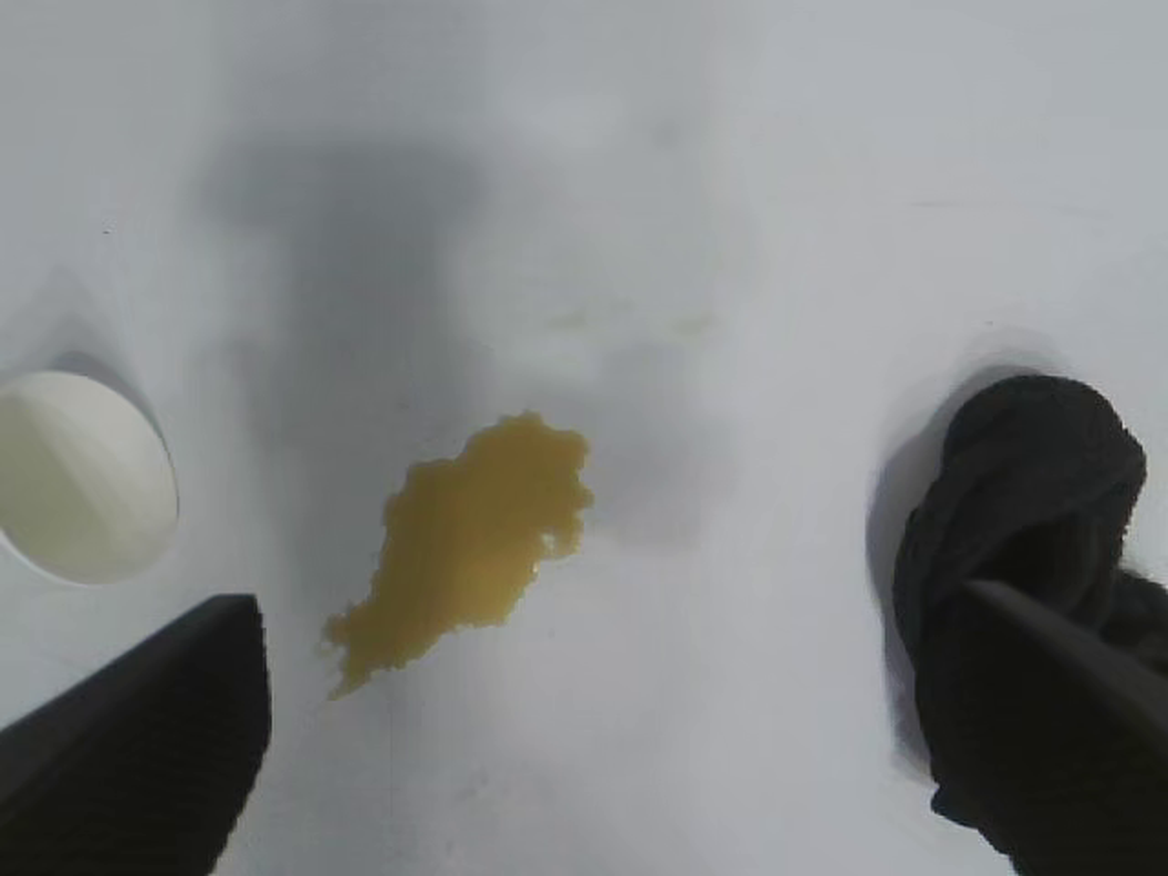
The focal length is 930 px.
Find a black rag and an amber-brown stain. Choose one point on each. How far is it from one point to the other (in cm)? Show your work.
Black rag: at (1021, 504), depth: about 23.2 cm
Amber-brown stain: at (466, 542), depth: about 30.9 cm
Gap across the image: about 14.8 cm
Depth gap = 30.9 - 23.2 = 7.7 cm
Distance = sqrt(gap across the image^2 + depth gap^2) = sqrt(14.8^2 + 7.7^2) = 16.7 cm
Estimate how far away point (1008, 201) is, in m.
0.265
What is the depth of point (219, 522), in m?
0.333
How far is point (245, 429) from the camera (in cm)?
33.4
